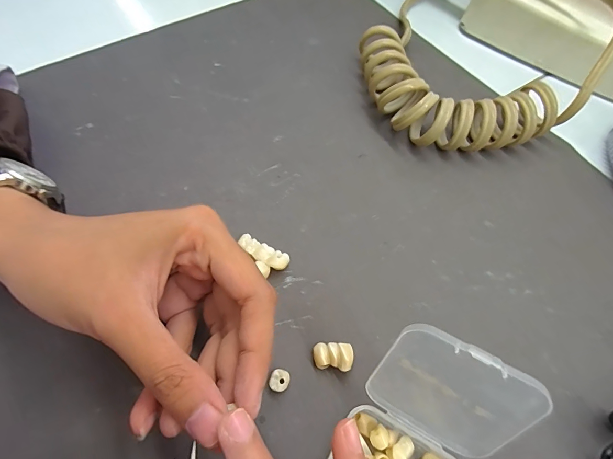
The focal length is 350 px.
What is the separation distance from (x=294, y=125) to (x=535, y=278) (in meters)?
0.190

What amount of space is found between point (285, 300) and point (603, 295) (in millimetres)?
188

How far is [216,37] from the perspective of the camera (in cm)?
30.4

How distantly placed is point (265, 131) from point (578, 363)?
23.9 centimetres

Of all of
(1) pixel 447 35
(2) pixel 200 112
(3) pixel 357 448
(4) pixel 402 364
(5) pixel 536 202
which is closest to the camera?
(3) pixel 357 448

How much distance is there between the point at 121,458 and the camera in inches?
6.35

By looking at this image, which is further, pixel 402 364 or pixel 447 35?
pixel 447 35

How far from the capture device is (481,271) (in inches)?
8.48

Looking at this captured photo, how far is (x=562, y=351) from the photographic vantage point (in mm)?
194

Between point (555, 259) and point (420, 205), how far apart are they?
87mm

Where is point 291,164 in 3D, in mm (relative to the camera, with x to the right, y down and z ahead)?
(-11, -46, 249)

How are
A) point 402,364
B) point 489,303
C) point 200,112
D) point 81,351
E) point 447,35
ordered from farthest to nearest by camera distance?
1. point 447,35
2. point 200,112
3. point 489,303
4. point 81,351
5. point 402,364

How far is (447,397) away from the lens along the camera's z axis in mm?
146

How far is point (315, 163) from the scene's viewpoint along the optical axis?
25.0 centimetres

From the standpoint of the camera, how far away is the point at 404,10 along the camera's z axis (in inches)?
13.50

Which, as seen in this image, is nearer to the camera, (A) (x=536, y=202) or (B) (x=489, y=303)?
(B) (x=489, y=303)

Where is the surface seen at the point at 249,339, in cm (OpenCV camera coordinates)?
(-2.2, 4.2, 13.5)

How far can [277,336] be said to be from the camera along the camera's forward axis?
0.188 m

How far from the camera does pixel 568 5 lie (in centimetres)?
27.7

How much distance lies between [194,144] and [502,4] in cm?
28.2

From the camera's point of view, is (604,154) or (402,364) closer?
(402,364)

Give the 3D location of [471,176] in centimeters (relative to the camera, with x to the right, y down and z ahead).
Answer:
(11.5, -3.7, 24.5)

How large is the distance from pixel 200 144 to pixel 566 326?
25.9cm
